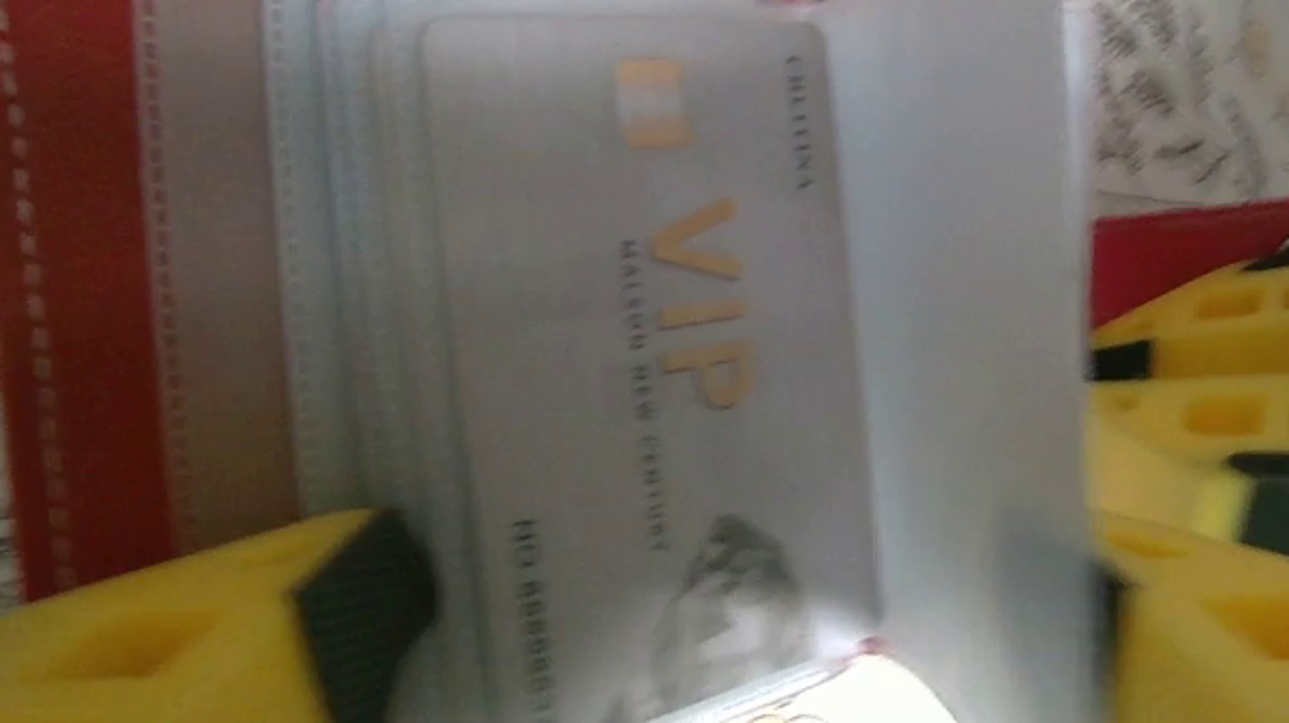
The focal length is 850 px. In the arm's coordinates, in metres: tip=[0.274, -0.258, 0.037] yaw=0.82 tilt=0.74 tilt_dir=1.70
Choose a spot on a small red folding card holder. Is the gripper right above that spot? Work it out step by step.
Small red folding card holder: at (79, 260)
Spot straight below the gripper: (656, 522)
Offset right in the image ≈ -0.062 m
Offset up in the image ≈ 0.033 m
Image right, in the arm's axes = (cos(yaw), sin(yaw)) = (cos(0.82), sin(0.82)) = (0.682, 0.731)
Image up, in the arm's axes = (-sin(yaw), cos(yaw)) = (-0.731, 0.682)
Move = offset right × image right + offset up × image up = -0.062 × (0.682, 0.731) + 0.033 × (-0.731, 0.682) = (-0.066, -0.023) m
Goal = tip + move = (0.274, -0.258) + (-0.066, -0.023) = (0.208, -0.281) m
Length of the move = √((-0.066)² + (-0.023)²) = 0.070 m
Lined up (within 0.02 m)? 0.070 ≥ 0.02, so no
